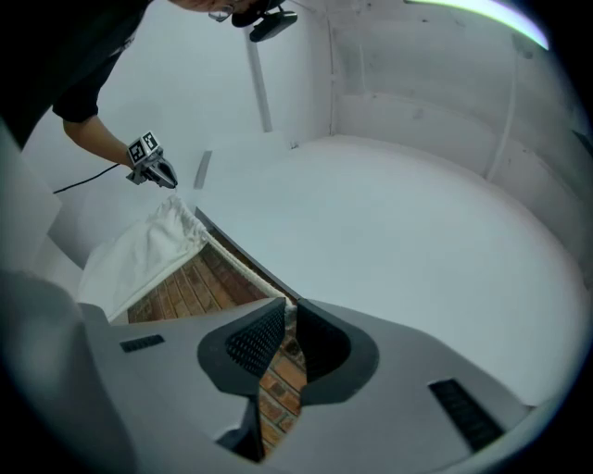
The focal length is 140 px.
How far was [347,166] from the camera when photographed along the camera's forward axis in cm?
74.8

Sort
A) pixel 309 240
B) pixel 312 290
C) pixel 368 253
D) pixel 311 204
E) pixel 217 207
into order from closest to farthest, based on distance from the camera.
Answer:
pixel 312 290 < pixel 368 253 < pixel 309 240 < pixel 311 204 < pixel 217 207

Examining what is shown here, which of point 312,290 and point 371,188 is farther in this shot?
point 371,188

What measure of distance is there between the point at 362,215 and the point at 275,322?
457 mm

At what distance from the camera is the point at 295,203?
0.549 m

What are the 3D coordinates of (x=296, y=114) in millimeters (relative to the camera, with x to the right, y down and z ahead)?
(4, -1006, 981)

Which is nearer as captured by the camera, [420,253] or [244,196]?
[420,253]

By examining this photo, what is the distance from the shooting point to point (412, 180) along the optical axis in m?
0.585

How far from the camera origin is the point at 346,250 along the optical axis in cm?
36.8

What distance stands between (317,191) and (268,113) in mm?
771

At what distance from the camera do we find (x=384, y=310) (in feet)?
0.809

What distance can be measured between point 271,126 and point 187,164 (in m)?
0.636

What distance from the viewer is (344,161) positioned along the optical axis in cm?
80.3

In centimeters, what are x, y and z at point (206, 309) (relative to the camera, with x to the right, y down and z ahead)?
(-32.9, 28.5, 42.6)

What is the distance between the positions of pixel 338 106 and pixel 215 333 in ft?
6.332

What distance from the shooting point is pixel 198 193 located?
2.181ft

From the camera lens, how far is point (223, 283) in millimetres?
500

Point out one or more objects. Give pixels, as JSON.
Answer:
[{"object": "bag", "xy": [139, 259]}]
